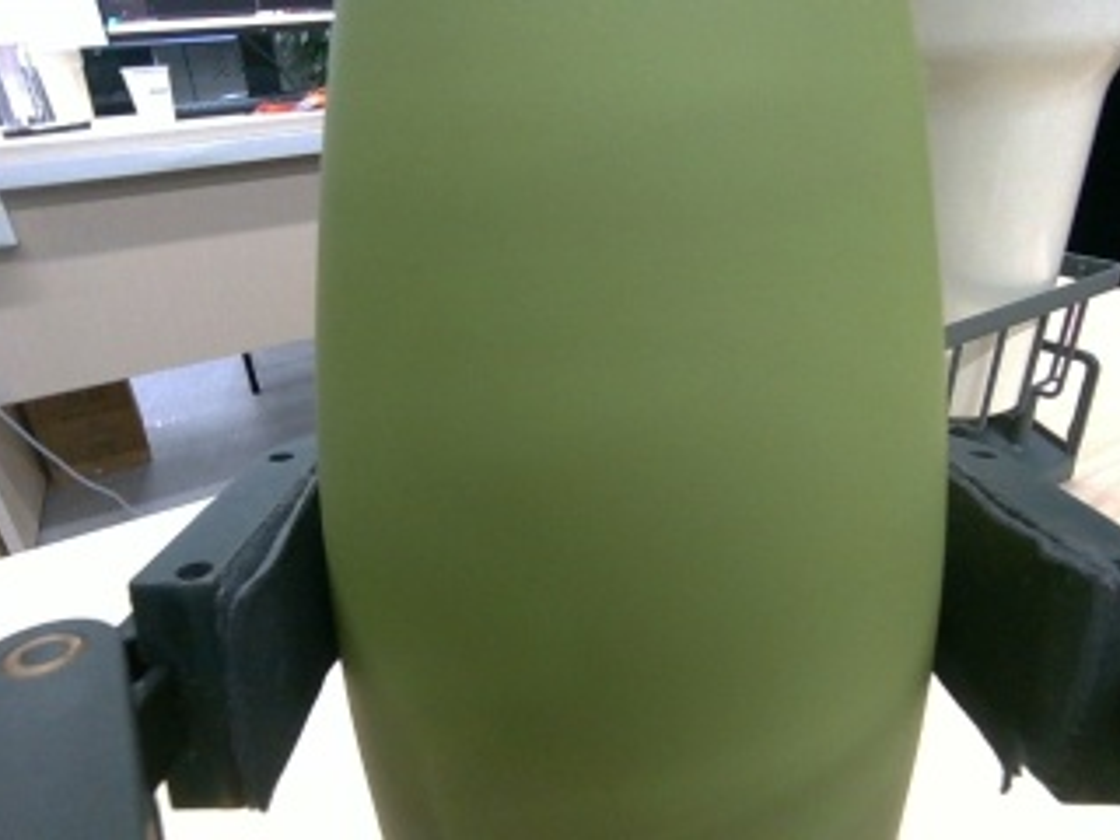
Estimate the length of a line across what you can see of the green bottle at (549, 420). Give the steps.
Actual size ≈ 5.9 cm
Endpoints: (320, 420), (943, 420)
Size in pixels = 943 - 320 = 623 px
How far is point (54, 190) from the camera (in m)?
1.228
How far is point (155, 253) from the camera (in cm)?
134.0
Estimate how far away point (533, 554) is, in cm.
6.3
